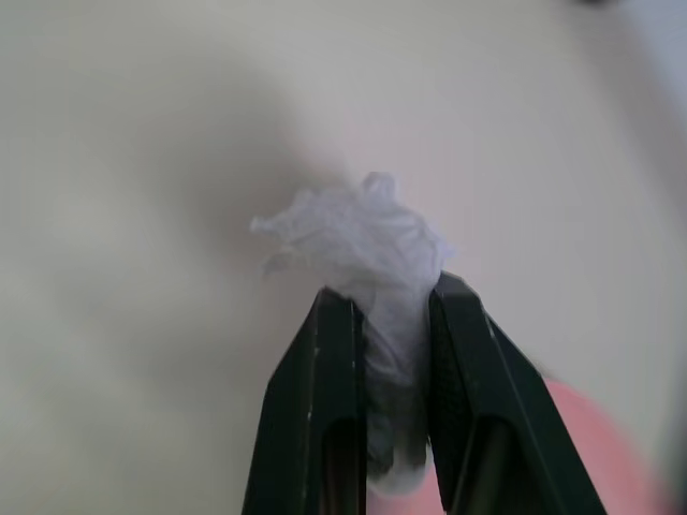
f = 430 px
Prompt: Range to the spot at column 380, row 320?
Response: about 7cm

Prompt: How far back from the lens is the white paper ball @ column 354, row 236?
Response: about 8cm

Prompt: Depth reading at the spot at column 383, row 341?
Response: about 7cm

Prompt: distance camera the spot at column 378, row 321
Response: about 7cm

Prompt: How far is the white paper ball @ column 354, row 236 away from the spot at column 383, row 341?
Response: about 2cm

Prompt: Report the depth value at the spot at column 368, row 363.
Response: about 7cm

Prompt: I'm wondering how far the spot at column 329, row 295 is from the spot at column 550, row 405.
Response: about 4cm

